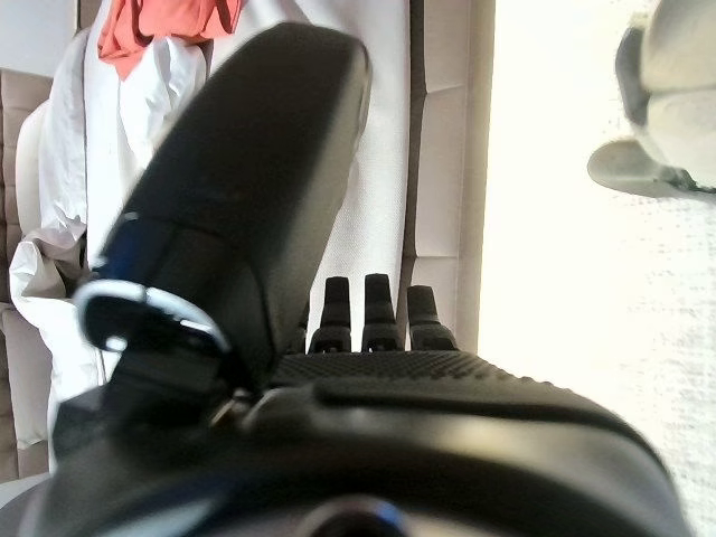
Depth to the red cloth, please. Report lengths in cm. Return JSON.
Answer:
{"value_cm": 42.6}
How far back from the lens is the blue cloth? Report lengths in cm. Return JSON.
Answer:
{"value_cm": null}
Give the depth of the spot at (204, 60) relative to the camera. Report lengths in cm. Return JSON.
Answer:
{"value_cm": 43.5}
